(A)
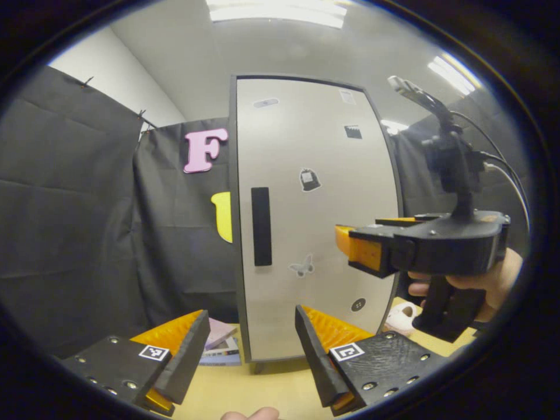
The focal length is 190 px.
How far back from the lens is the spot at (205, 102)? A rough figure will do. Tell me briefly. The depth of the spot at (205, 102) is 228 cm.
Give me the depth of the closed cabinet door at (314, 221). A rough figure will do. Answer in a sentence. From the viewpoint of this photo, the closed cabinet door at (314, 221) is 36 cm away.
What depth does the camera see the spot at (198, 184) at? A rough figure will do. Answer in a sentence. The photo places the spot at (198, 184) at a depth of 101 cm.
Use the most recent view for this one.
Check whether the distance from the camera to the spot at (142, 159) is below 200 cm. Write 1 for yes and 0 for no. 1
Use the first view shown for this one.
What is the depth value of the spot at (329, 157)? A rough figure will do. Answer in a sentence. Seen from the camera, the spot at (329, 157) lies at a depth of 38 cm.
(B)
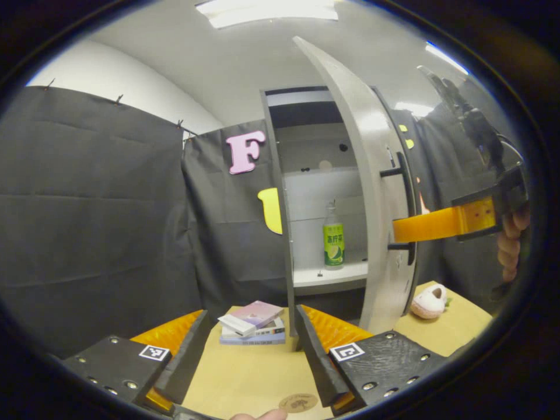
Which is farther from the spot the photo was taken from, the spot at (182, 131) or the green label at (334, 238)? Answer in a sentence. Between the spot at (182, 131) and the green label at (334, 238), the one lying at greater depth is the spot at (182, 131).
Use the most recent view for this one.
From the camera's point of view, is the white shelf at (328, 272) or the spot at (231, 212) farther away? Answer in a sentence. Comparing the white shelf at (328, 272) and the spot at (231, 212), the more distant object is the spot at (231, 212).
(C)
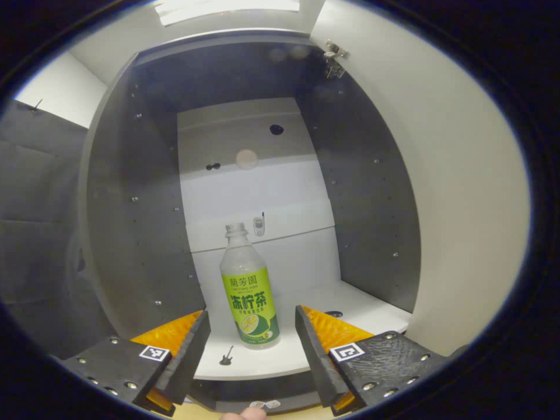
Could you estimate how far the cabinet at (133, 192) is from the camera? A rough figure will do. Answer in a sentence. Seen from the camera, the cabinet at (133, 192) lies at a depth of 20 cm.
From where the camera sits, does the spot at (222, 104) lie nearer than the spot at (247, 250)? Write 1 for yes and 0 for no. 0
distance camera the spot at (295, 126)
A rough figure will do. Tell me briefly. The scene depth at the spot at (295, 126) is 50 cm.
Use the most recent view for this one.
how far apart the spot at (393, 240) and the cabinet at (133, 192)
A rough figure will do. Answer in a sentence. The vector from the spot at (393, 240) to the cabinet at (133, 192) has a length of 41 cm.
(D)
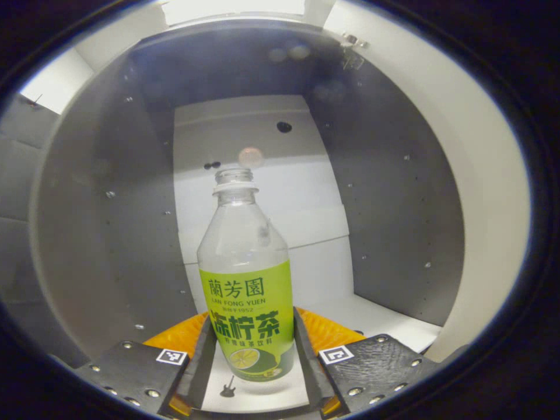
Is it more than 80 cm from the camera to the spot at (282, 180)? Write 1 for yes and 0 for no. 0
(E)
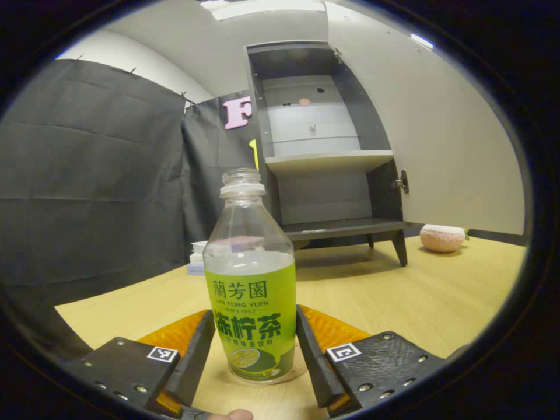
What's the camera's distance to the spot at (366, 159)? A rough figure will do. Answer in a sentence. The camera is separated from the spot at (366, 159) by 14 cm.
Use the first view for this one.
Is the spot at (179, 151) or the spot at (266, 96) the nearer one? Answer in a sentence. Depth-wise, of the spot at (179, 151) and the spot at (266, 96), the nearer is the spot at (266, 96).
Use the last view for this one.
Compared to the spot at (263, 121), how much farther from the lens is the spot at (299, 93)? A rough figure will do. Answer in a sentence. The extra depth of the spot at (299, 93) over the spot at (263, 121) is 4 cm.
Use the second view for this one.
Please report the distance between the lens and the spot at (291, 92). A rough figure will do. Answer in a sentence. The range from the camera to the spot at (291, 92) is 50 cm.
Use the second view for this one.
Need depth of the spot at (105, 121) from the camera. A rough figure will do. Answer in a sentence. The distance between the lens and the spot at (105, 121) is 60 cm.
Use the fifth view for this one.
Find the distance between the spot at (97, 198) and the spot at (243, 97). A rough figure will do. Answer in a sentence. The spot at (97, 198) and the spot at (243, 97) sit about 36 cm from each other.
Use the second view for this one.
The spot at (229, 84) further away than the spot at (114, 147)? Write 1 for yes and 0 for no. 1
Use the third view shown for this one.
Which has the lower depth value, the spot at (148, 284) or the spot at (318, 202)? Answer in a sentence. Of the spot at (148, 284) and the spot at (318, 202), the shallower in depth is the spot at (148, 284).
